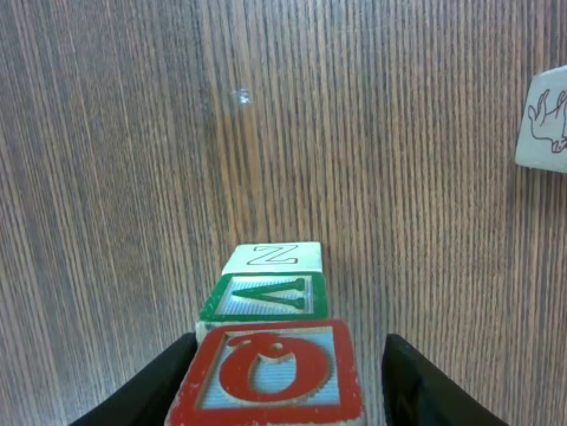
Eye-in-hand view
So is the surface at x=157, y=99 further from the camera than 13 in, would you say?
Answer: No.
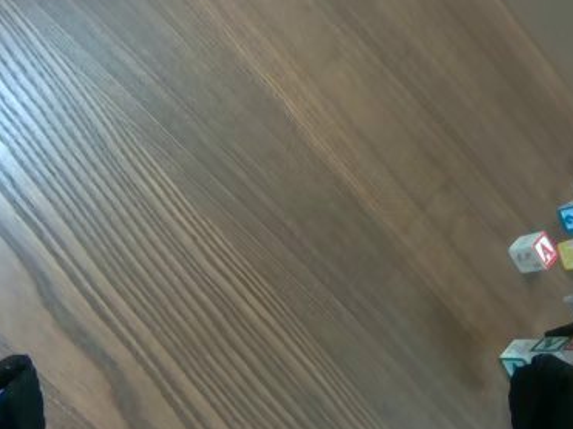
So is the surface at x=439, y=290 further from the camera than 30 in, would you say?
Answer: No.
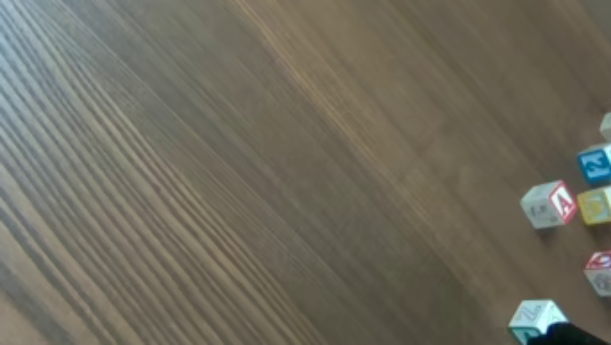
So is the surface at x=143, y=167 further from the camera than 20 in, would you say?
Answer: No.
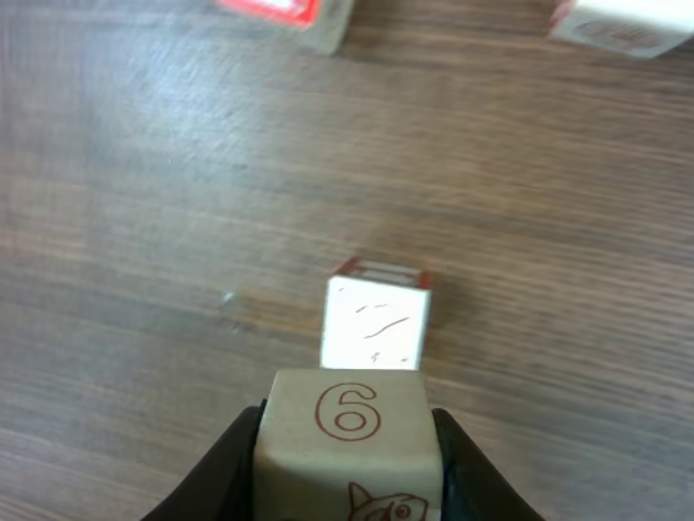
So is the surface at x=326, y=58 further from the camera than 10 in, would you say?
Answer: No.
